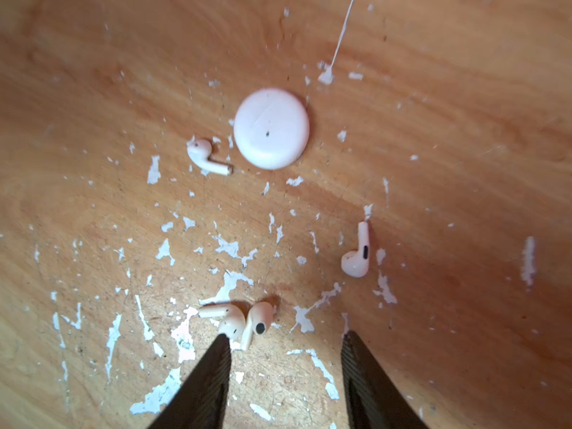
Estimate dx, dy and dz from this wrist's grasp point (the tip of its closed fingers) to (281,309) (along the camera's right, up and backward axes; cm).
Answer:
(-0.3, -1.0, -6.3)

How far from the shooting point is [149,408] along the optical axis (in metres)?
0.158

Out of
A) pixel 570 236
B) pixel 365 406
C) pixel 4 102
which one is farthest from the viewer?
pixel 4 102

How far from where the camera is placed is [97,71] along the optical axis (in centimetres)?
18.5

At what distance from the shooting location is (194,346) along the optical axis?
160 millimetres

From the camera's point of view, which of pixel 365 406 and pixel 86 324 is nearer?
pixel 365 406

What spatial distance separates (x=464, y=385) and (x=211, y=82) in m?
0.252

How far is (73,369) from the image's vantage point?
16.4 centimetres

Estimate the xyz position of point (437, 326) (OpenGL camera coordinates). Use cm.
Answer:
(9.5, -6.5, -15.1)

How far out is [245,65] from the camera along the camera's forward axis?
6.98 inches

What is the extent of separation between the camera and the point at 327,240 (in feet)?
0.528

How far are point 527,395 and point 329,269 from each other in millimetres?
133

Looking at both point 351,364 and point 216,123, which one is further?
point 216,123

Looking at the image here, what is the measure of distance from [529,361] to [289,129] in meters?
0.196

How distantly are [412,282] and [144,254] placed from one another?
7.10 inches

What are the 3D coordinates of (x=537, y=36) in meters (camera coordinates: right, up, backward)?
(0.177, 0.117, -0.165)

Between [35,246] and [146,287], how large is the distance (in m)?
0.089

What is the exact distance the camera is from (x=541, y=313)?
0.148 metres

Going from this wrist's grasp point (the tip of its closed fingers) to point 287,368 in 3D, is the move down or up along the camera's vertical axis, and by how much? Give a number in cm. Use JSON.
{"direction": "down", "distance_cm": 4.3}

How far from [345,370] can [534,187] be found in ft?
0.554

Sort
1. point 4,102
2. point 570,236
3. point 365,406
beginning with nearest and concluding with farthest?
point 365,406, point 570,236, point 4,102

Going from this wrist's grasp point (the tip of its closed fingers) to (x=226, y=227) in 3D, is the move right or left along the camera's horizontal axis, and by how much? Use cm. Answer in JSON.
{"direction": "left", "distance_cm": 4.0}

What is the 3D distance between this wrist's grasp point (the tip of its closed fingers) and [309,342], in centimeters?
6.8

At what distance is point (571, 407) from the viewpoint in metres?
0.142

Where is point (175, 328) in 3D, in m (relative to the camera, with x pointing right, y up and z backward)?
(-0.073, -0.070, -0.162)

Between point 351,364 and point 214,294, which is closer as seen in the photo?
point 351,364

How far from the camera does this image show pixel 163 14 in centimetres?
18.6
